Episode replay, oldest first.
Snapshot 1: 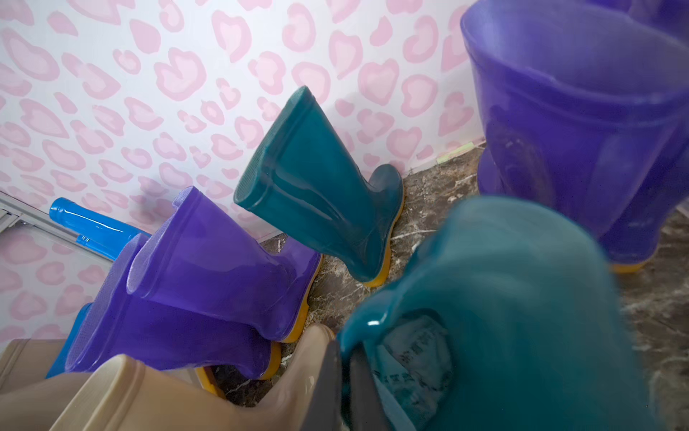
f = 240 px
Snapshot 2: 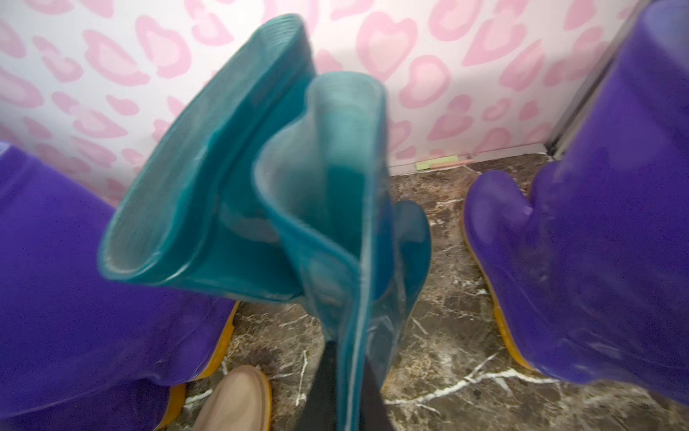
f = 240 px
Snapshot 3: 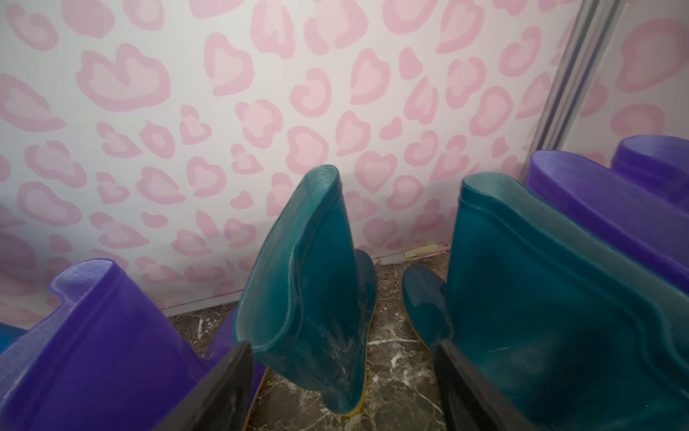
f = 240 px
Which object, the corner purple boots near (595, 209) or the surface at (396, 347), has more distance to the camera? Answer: surface at (396, 347)
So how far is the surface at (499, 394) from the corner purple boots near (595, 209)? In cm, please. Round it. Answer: 17
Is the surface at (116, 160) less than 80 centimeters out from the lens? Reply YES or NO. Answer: YES
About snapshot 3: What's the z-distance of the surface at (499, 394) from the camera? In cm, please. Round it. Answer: 7
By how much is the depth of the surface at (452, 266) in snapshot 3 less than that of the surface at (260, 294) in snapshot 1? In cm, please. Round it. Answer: 15
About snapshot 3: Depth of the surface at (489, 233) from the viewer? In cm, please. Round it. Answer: 18
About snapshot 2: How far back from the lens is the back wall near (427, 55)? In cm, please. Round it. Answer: 31
